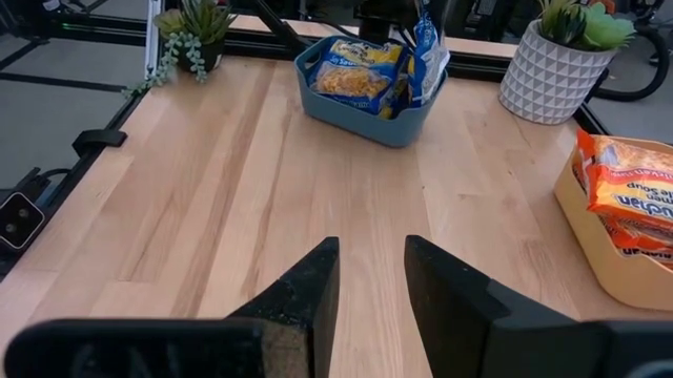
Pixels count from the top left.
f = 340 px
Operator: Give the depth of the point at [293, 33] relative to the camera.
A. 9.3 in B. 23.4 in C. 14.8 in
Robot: B
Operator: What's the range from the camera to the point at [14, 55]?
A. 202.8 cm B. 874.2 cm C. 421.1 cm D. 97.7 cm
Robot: A
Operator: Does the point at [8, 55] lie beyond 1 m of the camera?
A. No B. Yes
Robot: B
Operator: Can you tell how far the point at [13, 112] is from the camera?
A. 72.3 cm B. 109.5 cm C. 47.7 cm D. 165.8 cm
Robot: D
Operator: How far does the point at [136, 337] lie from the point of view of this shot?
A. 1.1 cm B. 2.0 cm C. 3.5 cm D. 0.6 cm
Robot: C
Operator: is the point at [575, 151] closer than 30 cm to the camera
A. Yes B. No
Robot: B
